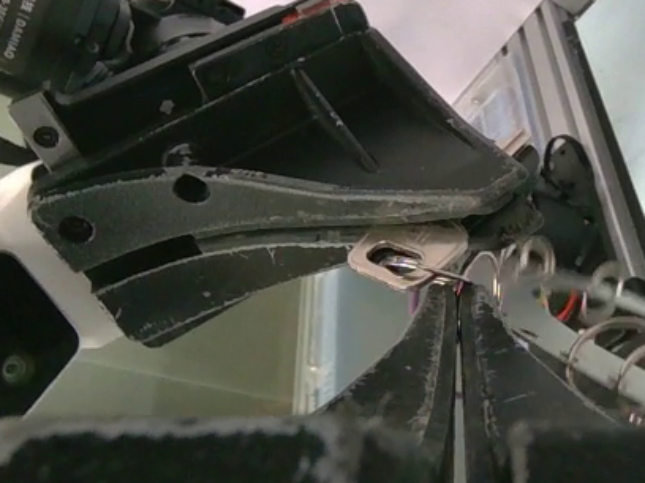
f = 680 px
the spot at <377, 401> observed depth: 8 cm.
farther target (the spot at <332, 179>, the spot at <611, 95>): The spot at <611, 95>.
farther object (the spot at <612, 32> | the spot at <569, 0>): The spot at <569, 0>.
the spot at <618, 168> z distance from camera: 52 cm.
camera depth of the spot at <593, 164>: 52 cm.
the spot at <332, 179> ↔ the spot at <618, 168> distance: 42 cm.
